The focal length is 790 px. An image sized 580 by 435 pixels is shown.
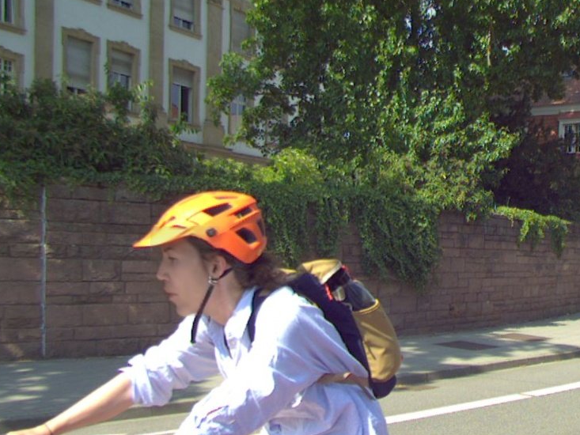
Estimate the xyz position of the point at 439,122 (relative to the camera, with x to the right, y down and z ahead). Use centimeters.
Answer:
(374, -225, 1920)

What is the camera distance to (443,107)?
63.3 feet

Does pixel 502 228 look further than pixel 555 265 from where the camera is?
No

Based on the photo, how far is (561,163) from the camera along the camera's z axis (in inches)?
947

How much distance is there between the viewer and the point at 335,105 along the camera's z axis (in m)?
19.7

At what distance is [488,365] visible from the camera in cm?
1141

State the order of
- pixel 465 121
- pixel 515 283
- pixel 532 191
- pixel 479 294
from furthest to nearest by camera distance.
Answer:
pixel 532 191, pixel 465 121, pixel 515 283, pixel 479 294

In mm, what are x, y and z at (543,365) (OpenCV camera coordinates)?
(3966, 2212, 11750)

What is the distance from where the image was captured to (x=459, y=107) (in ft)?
61.1

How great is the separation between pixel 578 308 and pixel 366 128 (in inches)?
292

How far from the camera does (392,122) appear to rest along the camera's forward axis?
1953 cm

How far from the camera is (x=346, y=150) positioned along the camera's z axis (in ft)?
67.1

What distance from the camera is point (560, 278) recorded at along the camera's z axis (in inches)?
763

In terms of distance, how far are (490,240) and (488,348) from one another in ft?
13.1

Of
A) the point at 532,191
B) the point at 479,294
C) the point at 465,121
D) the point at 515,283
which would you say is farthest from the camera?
the point at 532,191

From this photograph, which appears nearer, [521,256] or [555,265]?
[521,256]

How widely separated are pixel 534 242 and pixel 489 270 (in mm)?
2294

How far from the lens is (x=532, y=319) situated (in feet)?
58.7

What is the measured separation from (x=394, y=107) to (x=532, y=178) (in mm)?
6120

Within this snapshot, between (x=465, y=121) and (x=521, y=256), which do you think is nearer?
(x=521, y=256)

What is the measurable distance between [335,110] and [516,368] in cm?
981

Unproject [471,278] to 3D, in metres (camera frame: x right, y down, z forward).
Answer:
(3.77, 1.20, 15.76)

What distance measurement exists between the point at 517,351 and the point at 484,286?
3.67m
